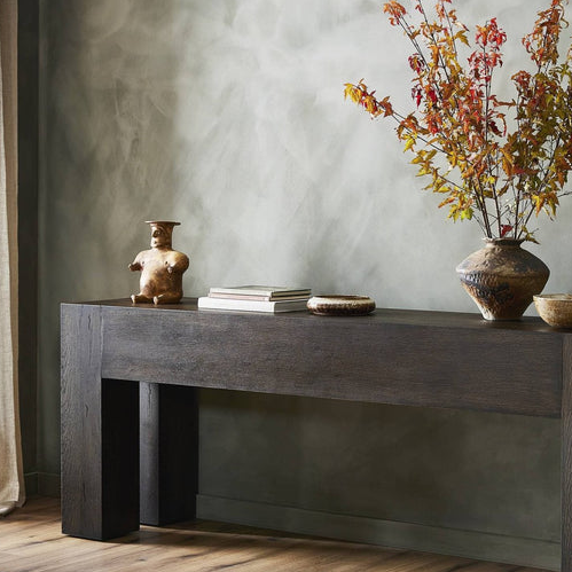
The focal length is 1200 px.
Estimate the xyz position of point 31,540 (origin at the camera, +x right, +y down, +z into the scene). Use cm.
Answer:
(-77, 77, 362)

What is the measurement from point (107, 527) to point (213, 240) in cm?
99

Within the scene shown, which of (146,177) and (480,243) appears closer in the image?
(480,243)

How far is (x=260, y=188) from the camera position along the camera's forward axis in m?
3.85

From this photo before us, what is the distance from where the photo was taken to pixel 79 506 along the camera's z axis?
3.65 metres

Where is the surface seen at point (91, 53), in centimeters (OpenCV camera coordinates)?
(-69, -82, 425)

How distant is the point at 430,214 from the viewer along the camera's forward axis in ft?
11.5

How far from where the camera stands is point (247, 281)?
3.88 m

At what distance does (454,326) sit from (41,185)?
1.96 meters

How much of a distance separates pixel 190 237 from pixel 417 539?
4.09 ft

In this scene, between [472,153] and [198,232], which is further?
[198,232]

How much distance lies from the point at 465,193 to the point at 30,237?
6.08 feet

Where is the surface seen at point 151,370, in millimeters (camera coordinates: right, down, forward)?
(-391, 248, 3501)

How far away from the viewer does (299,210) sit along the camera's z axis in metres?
3.77

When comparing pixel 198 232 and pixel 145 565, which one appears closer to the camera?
pixel 145 565

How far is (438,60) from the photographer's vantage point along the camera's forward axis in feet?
10.6

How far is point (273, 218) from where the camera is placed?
3.83 m

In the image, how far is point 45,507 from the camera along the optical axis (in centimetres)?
413

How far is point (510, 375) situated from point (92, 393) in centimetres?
134

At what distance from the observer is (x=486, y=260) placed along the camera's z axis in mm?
3047

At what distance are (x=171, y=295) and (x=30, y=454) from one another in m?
1.11
